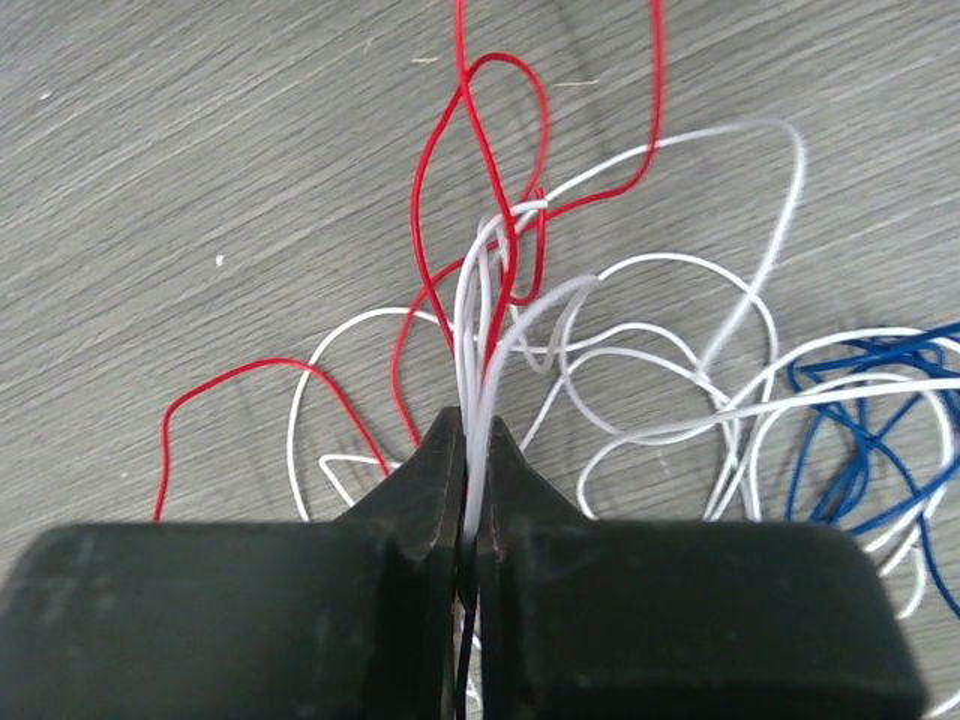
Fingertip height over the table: 4 cm
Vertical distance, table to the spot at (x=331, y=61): 0 cm
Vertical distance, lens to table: 18 cm
